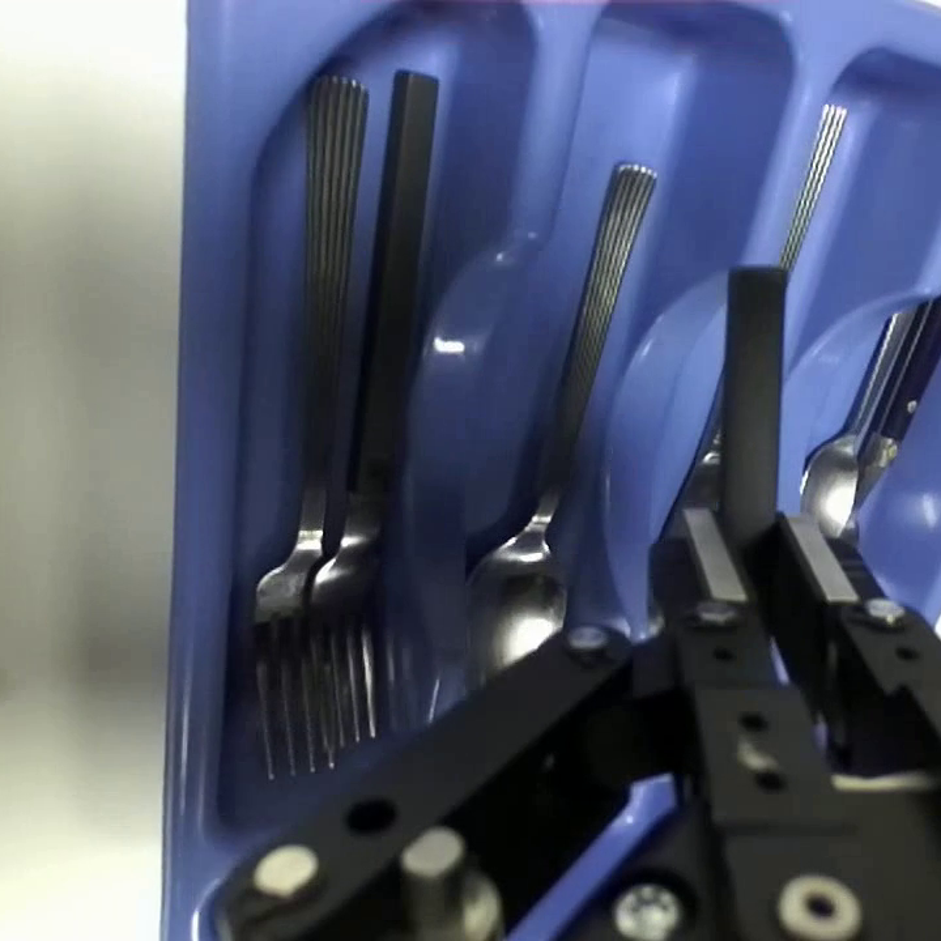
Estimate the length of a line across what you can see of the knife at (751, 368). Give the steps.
Real size ≈ 5.1 cm
Endpoints: (745, 549), (755, 267)
Apparent size = sqrt((755 - 745)^2 + (549 - 267)^2) = 282 px
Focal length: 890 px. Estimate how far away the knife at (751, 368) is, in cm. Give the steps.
Depth = focal length * real size / apparent size = 890 * 5.1 / 282 = 16.1 cm
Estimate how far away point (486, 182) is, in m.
0.213
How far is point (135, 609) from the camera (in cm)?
25.8
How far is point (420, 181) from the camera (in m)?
0.224
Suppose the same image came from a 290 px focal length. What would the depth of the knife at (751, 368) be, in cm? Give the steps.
Depth = focal length * real size / apparent size = 290 * 5.1 / 282 = 5.2 cm
